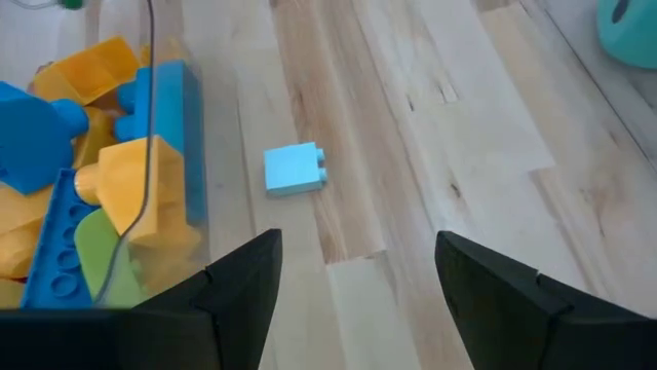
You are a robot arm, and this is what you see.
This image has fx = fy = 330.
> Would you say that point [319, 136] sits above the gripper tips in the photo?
Yes.
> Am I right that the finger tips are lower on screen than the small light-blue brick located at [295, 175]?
Yes.
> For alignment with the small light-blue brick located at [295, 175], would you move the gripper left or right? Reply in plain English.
To grasp the small light-blue brick located at [295, 175], the jaws have to slide left.
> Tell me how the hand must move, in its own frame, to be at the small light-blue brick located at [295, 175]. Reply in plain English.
The TCP reaches the small light-blue brick located at [295, 175] after a tool-frame translation of 0.035 m to the left, 0.021 m down and 0.133 m forward.
